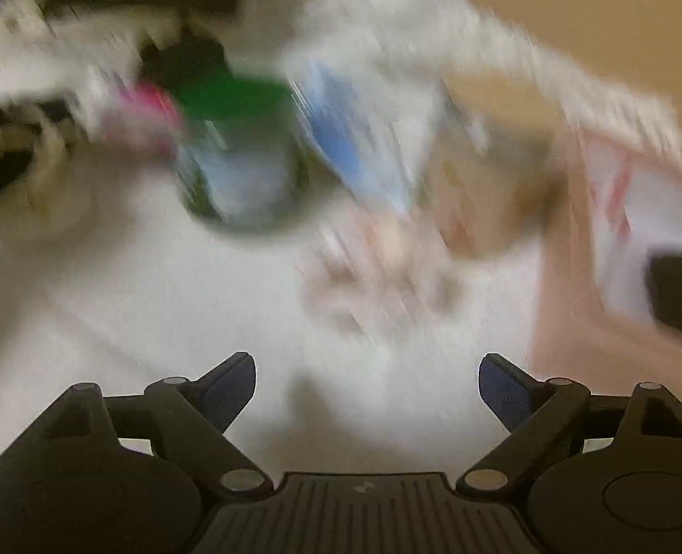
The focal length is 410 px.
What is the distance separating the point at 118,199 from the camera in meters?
0.26

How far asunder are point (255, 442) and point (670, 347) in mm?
200

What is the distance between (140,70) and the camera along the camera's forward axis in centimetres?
26.9

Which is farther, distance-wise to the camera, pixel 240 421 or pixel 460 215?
pixel 460 215

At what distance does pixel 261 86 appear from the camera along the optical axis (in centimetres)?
21.2

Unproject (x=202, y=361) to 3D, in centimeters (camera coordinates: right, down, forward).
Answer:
(-6.8, 4.2, 19.3)

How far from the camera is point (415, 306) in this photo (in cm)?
20.3

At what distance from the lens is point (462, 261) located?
240 millimetres

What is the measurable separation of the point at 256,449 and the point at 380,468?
0.06m

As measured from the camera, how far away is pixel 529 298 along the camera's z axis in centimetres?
23.3

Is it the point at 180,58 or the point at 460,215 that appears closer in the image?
the point at 460,215

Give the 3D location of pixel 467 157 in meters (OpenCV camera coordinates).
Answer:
(0.063, -0.060, 0.194)

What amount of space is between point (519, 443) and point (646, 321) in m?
0.24

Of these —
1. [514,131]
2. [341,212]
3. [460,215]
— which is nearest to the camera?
[514,131]

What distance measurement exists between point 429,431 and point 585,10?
0.36 meters

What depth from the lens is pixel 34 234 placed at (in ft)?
0.76

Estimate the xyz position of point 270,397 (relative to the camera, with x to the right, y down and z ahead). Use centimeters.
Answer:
(-3.3, 5.6, 18.5)

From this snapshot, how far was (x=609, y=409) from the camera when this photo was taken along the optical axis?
7.4cm

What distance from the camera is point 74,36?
376 mm

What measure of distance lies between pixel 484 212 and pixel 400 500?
0.18 meters

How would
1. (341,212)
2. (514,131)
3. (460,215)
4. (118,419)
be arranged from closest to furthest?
(118,419), (514,131), (460,215), (341,212)

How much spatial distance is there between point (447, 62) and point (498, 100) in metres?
0.15

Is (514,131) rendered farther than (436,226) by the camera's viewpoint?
No
